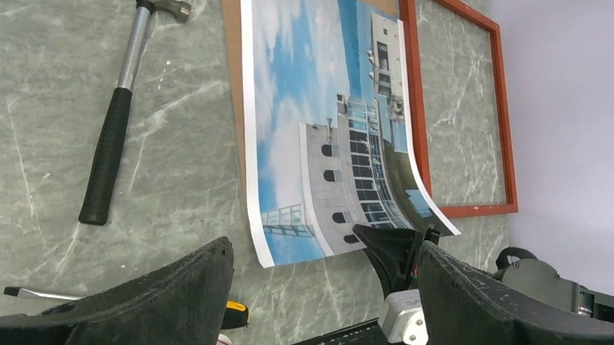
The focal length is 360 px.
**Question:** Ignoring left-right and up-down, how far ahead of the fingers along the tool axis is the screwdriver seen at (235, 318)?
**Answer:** Counting only the direction the gripper points, the screwdriver seen at (235, 318) is ahead of the jaw tips by 58 millimetres.

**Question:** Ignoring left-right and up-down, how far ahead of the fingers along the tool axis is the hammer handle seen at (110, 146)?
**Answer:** Counting only the direction the gripper points, the hammer handle seen at (110, 146) is ahead of the jaw tips by 160 millimetres.

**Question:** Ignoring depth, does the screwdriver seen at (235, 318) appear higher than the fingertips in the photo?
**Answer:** No.

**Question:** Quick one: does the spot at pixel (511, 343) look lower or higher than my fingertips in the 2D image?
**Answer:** The spot at pixel (511, 343) is lower in the 2D image.

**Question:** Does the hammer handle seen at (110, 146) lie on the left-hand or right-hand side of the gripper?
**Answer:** The hammer handle seen at (110, 146) is positioned to the gripper's left.

